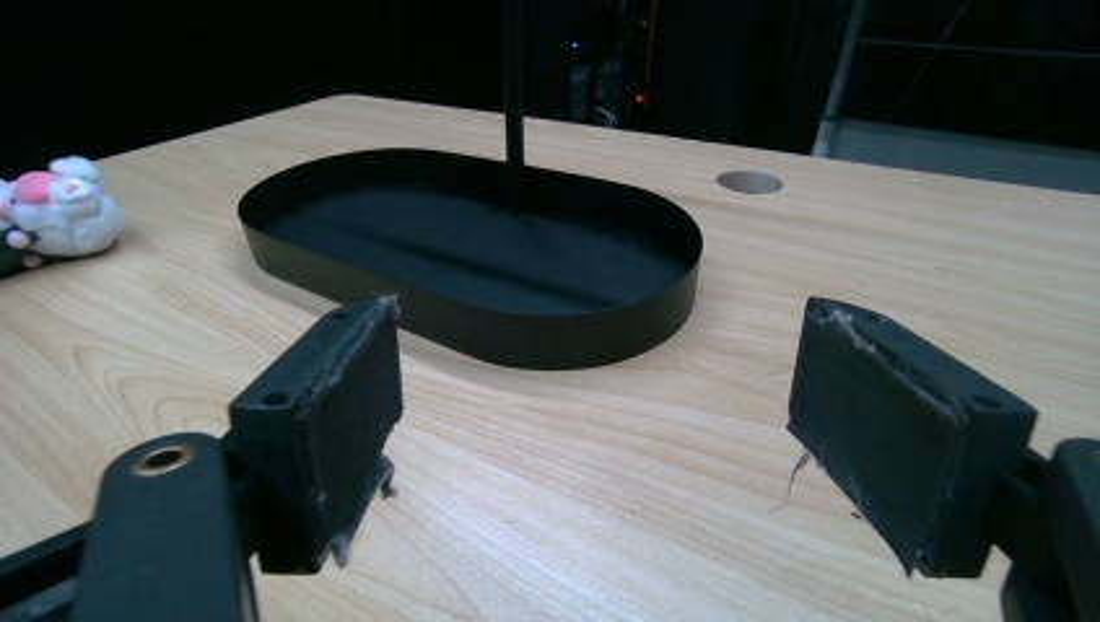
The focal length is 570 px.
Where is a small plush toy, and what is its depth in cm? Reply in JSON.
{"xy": [58, 211], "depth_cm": 32.8}
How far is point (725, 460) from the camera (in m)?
0.20
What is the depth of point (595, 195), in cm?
35.9
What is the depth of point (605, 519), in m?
0.18
